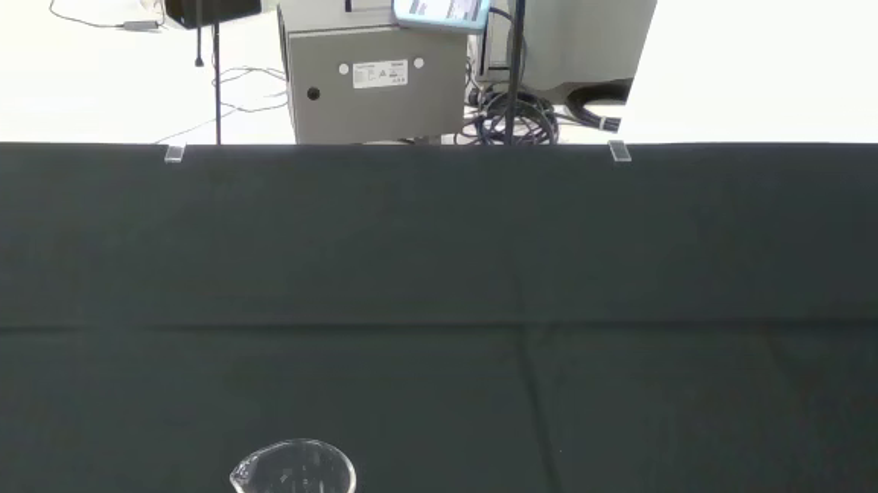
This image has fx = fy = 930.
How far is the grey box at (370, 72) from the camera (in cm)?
212.6
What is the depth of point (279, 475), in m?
0.568
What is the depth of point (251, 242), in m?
0.890
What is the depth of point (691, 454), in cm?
69.3
